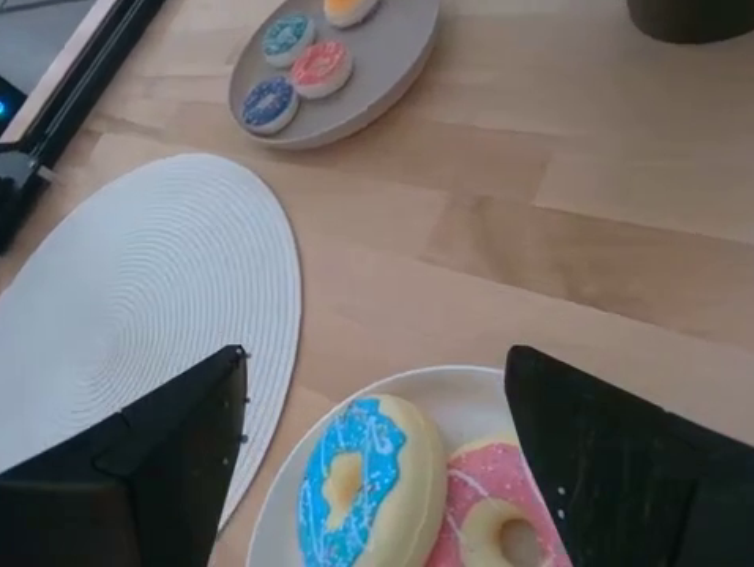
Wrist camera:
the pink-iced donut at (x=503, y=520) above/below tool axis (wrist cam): Down 104 mm.
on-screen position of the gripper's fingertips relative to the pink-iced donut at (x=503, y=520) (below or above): Above.
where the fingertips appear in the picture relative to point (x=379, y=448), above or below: Above.
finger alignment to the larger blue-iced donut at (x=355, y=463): Left 5 mm; down 93 mm.
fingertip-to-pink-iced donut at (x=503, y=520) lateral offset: Right 54 mm.
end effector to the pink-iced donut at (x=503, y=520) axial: 61 mm.
